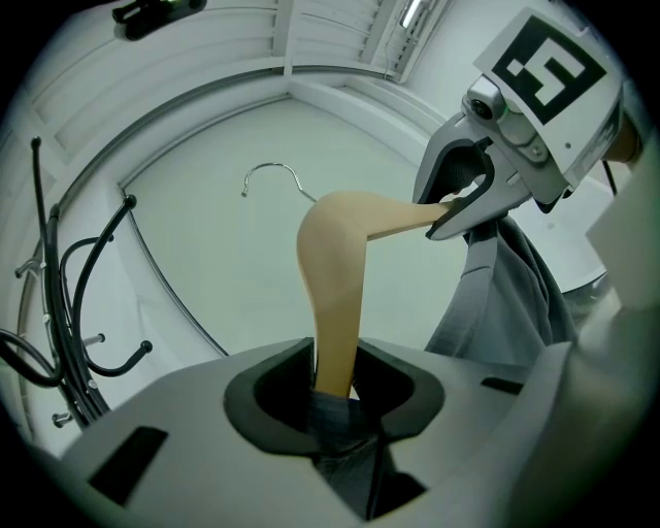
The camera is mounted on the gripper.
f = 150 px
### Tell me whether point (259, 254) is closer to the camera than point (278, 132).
yes

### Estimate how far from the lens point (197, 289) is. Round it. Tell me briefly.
The depth of point (197, 289) is 49cm.

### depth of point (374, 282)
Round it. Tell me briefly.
The range from the camera to point (374, 282) is 65cm.

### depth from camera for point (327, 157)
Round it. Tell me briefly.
The scene depth at point (327, 157) is 85cm.

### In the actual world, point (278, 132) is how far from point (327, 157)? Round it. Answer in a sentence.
The segment joining point (278, 132) and point (327, 157) has a length of 41cm.

